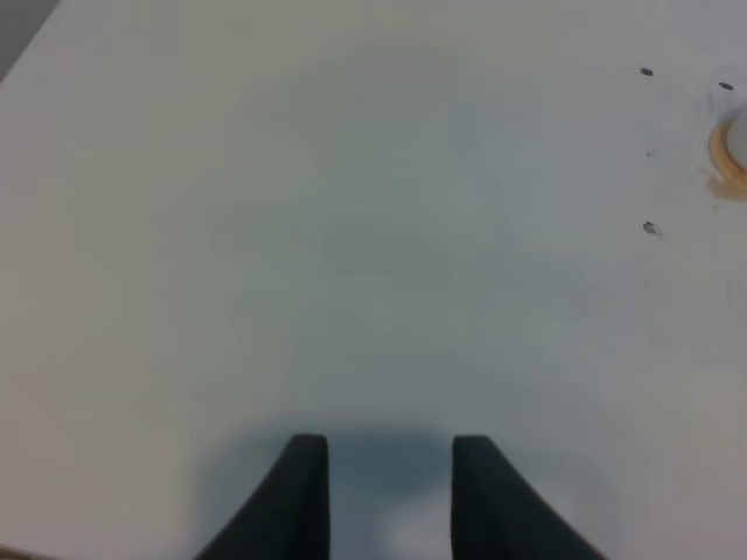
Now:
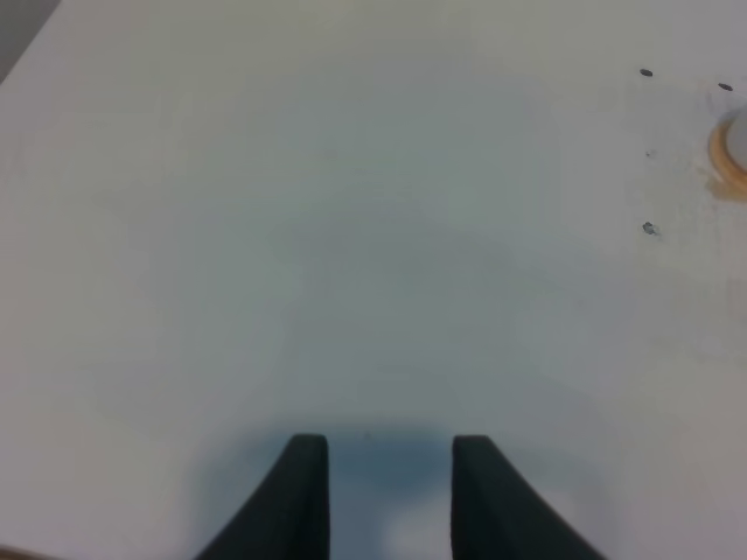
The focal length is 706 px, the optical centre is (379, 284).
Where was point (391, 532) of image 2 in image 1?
[390, 531]
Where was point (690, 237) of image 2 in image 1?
[690, 237]
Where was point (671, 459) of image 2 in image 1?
[671, 458]
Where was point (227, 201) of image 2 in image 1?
[227, 201]
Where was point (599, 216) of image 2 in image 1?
[599, 216]
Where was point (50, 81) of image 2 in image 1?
[52, 82]
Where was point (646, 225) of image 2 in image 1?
[646, 225]
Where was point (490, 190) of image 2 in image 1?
[490, 190]
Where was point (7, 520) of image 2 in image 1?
[8, 519]
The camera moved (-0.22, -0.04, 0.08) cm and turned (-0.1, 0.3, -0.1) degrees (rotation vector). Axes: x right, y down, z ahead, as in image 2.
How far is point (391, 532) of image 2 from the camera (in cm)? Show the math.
Same point in image 1: (390, 531)
Lens distortion: small
Without the rotation = (390, 531) rotated by (0.1, -0.3, 0.1) degrees = (386, 530)
Shift in x = 386 - 391 = -5 px, too small to triangulate
Depth ~ 31.4 cm
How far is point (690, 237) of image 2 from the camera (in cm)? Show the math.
Same point in image 1: (690, 237)
Lens distortion: small
Without the rotation = (690, 237) rotated by (0.1, -0.3, 0.1) degrees = (686, 236)
Shift in x = 686 - 690 = -4 px, too small to triangulate
Depth ~ 41.1 cm
